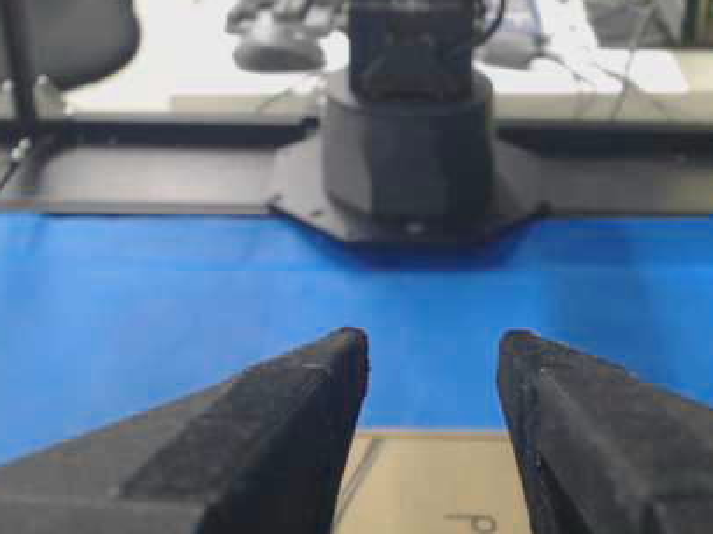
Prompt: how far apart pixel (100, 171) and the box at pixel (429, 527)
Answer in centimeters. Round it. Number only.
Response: 36

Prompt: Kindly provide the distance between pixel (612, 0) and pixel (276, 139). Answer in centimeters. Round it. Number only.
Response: 61

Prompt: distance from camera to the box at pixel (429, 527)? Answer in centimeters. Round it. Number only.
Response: 40

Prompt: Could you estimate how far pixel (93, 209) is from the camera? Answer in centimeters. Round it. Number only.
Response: 63

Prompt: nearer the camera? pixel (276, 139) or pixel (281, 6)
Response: pixel (276, 139)

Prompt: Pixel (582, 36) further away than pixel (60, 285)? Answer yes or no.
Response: Yes

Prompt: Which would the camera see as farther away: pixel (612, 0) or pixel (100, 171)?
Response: pixel (612, 0)

